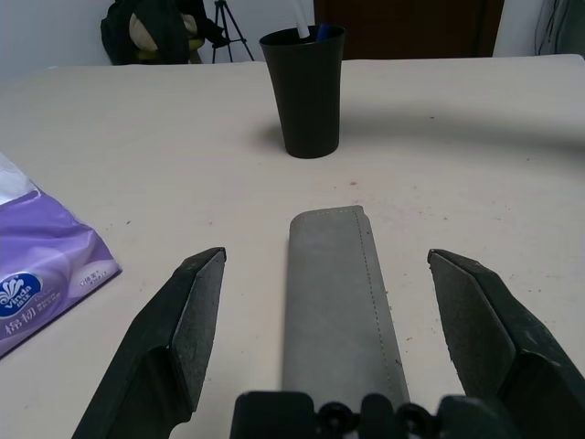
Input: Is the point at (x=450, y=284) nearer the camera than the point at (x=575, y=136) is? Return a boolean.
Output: true
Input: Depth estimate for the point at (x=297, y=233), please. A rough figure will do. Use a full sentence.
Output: The point at (x=297, y=233) appears at a camera distance of 247 millimeters.
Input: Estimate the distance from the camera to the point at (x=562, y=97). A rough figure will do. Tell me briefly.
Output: The depth of the point at (x=562, y=97) is 425 millimeters.
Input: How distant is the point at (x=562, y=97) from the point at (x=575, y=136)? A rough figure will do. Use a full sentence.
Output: The straight-line distance between the point at (x=575, y=136) and the point at (x=562, y=97) is 107 millimeters.
